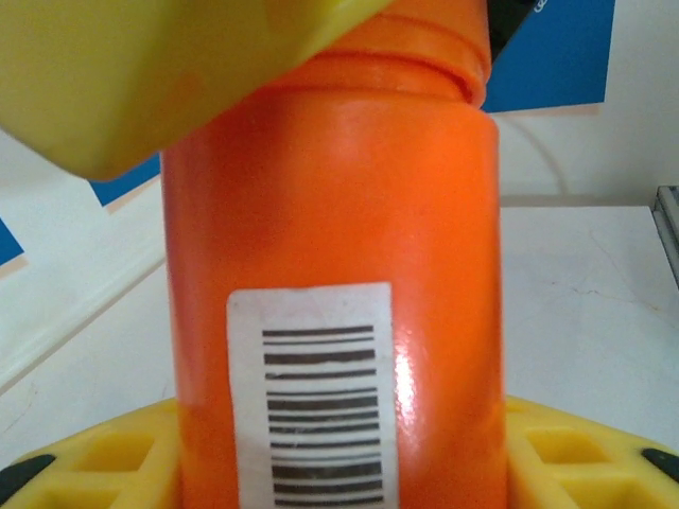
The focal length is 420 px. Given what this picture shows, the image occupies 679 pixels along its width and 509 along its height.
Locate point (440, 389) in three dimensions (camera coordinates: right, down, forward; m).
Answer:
(0.013, 0.018, 0.054)

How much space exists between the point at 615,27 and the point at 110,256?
0.76m

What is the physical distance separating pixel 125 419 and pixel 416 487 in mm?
51

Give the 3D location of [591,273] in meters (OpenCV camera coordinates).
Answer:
(0.278, 0.021, 0.458)

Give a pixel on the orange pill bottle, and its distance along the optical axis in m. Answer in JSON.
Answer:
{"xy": [340, 265], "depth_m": 0.051}

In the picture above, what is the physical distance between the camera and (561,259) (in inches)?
19.28

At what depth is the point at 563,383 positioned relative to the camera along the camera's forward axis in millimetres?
350

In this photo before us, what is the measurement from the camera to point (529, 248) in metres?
0.52

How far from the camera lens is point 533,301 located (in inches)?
17.32

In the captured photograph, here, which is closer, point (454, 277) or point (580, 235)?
point (454, 277)

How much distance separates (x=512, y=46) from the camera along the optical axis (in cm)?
55.6

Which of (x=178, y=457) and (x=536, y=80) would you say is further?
(x=536, y=80)

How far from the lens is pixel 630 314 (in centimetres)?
39.7

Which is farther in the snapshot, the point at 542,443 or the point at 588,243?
the point at 588,243

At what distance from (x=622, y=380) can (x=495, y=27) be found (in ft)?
1.15

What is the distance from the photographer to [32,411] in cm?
46.1

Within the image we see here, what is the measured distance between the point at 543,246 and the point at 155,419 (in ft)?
1.75

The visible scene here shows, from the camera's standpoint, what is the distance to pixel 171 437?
0.219 feet
